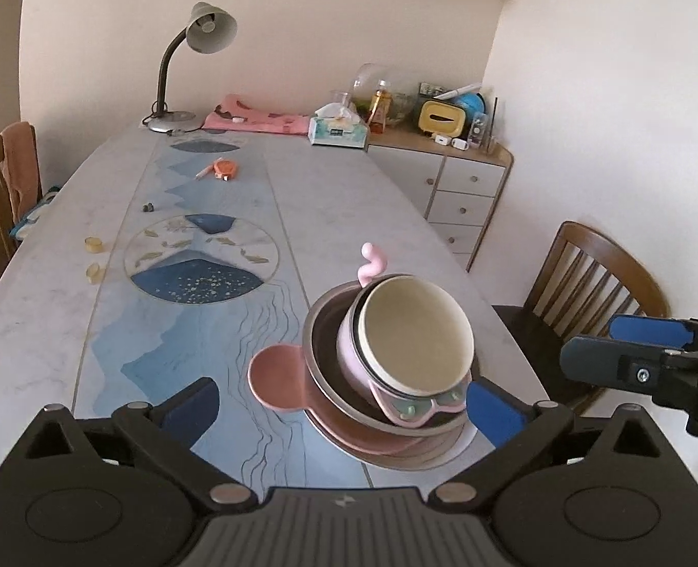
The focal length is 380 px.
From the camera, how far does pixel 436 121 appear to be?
1.308 metres

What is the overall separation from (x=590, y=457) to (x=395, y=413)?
0.253 meters

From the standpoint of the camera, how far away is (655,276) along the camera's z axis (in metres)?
0.805

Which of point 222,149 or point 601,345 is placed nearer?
point 601,345

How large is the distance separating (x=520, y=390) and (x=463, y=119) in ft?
3.802

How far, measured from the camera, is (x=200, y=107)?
120.1 centimetres

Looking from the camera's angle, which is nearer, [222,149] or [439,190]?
[222,149]

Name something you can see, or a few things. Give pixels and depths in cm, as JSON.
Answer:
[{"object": "bench", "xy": [40, 337], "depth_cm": 35.6}]

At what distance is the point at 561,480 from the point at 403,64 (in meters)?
1.538

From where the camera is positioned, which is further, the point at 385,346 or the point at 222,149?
the point at 222,149

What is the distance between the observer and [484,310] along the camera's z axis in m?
0.583

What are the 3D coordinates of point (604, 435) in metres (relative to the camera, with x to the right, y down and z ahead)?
(0.059, 0.034, 0.069)

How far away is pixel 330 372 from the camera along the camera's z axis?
0.323 meters

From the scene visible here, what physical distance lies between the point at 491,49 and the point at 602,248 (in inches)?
38.60

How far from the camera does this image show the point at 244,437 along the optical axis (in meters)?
0.338

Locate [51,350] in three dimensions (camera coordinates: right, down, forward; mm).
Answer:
(-351, 77, 348)

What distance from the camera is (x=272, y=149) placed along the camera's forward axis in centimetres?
98.4

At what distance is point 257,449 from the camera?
331mm
